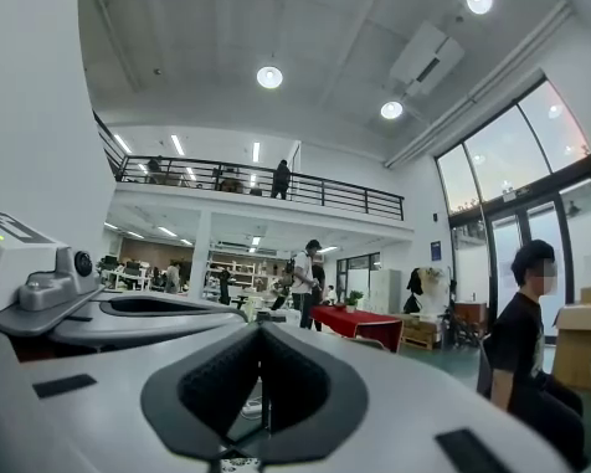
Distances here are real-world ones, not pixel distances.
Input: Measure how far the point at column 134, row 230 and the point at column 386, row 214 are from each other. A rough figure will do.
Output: Around 8.9 m
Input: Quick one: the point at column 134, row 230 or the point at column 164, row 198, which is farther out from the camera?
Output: The point at column 134, row 230
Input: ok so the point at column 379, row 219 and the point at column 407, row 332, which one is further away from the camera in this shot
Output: The point at column 379, row 219
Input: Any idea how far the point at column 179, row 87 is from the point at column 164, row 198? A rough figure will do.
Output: Around 3.3 m
